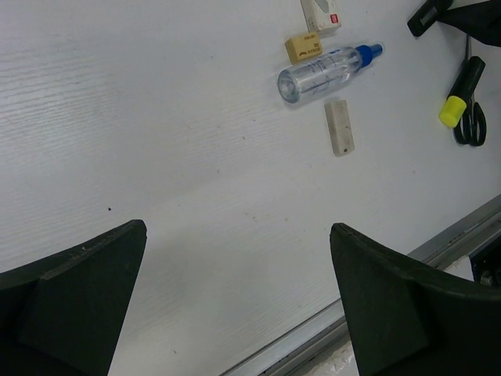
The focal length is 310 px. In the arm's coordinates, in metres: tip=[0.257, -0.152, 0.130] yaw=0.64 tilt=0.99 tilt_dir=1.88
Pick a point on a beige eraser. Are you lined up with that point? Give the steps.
Beige eraser: at (337, 110)
Going straight down, the gripper lands at: (177, 216)
Offset right in the image ≈ 0.157 m
Offset up in the image ≈ 0.107 m
Image right, in the arm's axes = (cos(yaw), sin(yaw)) = (cos(0.64), sin(0.64)) = (0.802, 0.597)
Image up, in the arm's axes = (-sin(yaw), cos(yaw)) = (-0.597, 0.802)
Move = offset right × image right + offset up × image up = 0.157 × (0.802, 0.597) + 0.107 × (-0.597, 0.802) = (0.062, 0.180) m
New position = tip + move = (0.257, -0.152) + (0.062, 0.180) = (0.319, 0.028) m
Distance to move = √(0.062² + 0.180²) = 0.190 m
Lined up (within 0.02 m)? 0.190 ≥ 0.02, so no
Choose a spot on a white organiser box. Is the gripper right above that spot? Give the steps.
White organiser box: at (321, 12)
Going straight down, the gripper lands at: (177, 216)
Offset right in the image ≈ 0.130 m
Offset up in the image ≈ 0.198 m
Image right, in the arm's axes = (cos(yaw), sin(yaw)) = (cos(0.64), sin(0.64)) = (0.802, 0.597)
Image up, in the arm's axes = (-sin(yaw), cos(yaw)) = (-0.597, 0.802)
Move = offset right × image right + offset up × image up = 0.130 × (0.802, 0.597) + 0.198 × (-0.597, 0.802) = (-0.014, 0.236) m
New position = tip + move = (0.257, -0.152) + (-0.014, 0.236) = (0.243, 0.084) m
Distance to move = √((-0.014)² + 0.236²) = 0.236 m
Lined up (within 0.02 m)? 0.236 ≥ 0.02, so no
